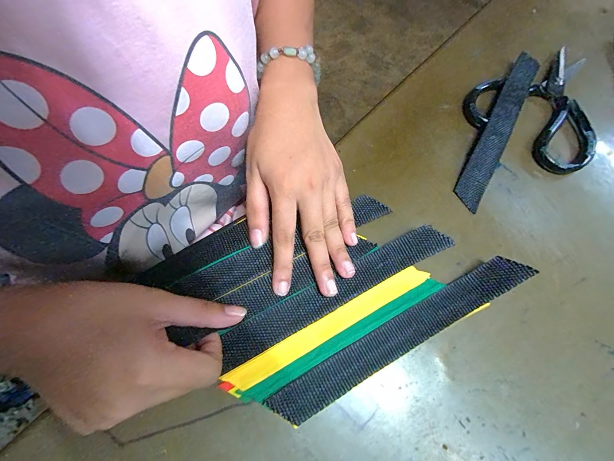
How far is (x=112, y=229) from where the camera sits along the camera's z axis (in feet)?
0.747

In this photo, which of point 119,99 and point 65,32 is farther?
point 119,99

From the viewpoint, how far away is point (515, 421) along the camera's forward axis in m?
0.202

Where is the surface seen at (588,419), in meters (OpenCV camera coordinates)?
(0.205, 0.138, 0.204)

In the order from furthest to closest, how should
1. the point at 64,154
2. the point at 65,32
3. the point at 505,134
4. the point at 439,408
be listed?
the point at 505,134
the point at 439,408
the point at 64,154
the point at 65,32

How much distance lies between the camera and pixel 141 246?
0.271 m

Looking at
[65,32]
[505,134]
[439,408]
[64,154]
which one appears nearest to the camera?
[65,32]

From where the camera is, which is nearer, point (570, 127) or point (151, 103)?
point (151, 103)

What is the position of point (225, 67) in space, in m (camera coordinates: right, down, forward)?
(-0.056, -0.112, 0.191)

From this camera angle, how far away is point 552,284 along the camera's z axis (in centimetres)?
23.8

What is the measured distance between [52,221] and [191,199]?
0.362 feet

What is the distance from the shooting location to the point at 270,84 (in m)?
0.233

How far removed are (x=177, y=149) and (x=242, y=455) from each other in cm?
21.7

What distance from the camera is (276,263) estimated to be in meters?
0.219

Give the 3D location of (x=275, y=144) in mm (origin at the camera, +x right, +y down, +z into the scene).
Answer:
(-25, -68, 220)

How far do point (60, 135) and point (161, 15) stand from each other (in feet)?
0.289

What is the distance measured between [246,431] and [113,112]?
221mm

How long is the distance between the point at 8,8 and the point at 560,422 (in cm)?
40.0

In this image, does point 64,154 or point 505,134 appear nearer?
point 64,154

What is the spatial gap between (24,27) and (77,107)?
38mm

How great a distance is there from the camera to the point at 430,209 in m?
0.262

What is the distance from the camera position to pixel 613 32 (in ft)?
1.185

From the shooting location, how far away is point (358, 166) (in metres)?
0.277
